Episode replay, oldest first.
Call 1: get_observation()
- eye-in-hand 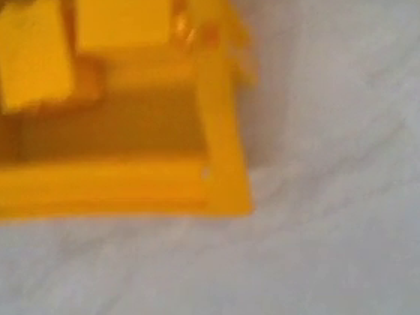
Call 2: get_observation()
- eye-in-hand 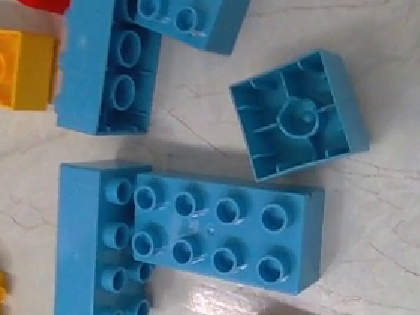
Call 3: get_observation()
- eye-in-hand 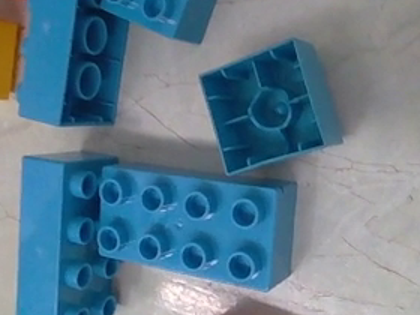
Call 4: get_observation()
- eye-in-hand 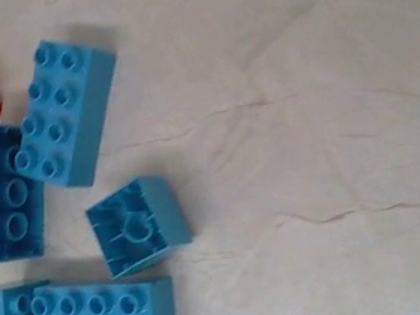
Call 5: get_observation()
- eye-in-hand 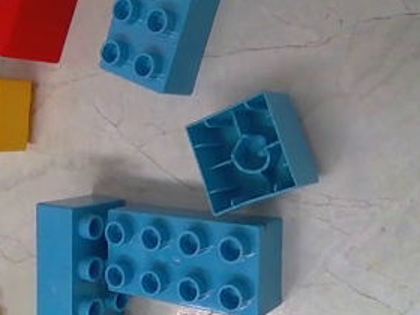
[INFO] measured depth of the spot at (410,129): 0.185 metres
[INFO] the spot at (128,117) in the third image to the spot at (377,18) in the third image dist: 0.094 metres
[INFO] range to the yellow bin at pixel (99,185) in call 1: 0.221 metres
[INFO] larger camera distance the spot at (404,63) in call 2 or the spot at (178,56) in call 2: The spot at (178,56) in call 2
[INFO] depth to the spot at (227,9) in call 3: 0.198 metres
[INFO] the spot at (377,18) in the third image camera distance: 0.177 metres
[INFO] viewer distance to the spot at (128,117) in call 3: 0.219 metres
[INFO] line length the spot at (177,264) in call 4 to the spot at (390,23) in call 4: 0.130 metres
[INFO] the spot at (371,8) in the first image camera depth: 0.236 metres
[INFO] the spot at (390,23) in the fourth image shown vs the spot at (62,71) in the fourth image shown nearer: The spot at (390,23) in the fourth image shown
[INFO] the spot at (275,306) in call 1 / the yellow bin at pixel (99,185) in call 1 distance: 0.087 metres
